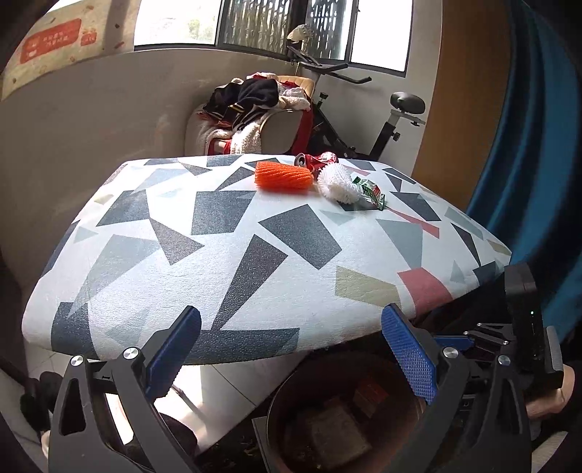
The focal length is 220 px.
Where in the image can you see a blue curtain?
(538, 164)

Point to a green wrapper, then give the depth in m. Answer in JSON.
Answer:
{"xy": [371, 191], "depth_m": 0.431}

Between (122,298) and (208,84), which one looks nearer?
(122,298)

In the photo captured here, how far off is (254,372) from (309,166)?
0.603 meters

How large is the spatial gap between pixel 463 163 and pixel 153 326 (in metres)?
1.000

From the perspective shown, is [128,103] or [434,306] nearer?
[434,306]

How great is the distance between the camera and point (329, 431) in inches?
13.28

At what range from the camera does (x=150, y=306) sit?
0.648ft

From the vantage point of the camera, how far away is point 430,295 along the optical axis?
256mm

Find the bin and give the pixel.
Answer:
(280,411)

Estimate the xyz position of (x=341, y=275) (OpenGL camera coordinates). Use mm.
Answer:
(65, -41, -272)

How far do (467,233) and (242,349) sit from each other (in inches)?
21.21

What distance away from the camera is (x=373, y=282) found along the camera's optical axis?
0.267 metres

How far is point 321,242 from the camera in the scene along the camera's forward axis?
12.66 inches

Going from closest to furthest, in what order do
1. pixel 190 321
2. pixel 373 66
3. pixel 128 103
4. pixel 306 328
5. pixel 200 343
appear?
pixel 190 321, pixel 200 343, pixel 306 328, pixel 128 103, pixel 373 66

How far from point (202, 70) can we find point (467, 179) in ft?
4.788

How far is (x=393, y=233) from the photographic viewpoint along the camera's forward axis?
1.198 feet

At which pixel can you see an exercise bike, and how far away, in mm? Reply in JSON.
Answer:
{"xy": [382, 140], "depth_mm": 1092}

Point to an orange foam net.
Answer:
(284, 175)

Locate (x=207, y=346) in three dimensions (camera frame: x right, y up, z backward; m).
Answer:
(-0.076, -0.096, -0.180)

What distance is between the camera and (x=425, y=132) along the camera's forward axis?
0.689m

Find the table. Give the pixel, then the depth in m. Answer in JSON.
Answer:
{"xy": [255, 255], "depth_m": 0.285}

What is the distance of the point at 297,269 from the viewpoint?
0.273 metres
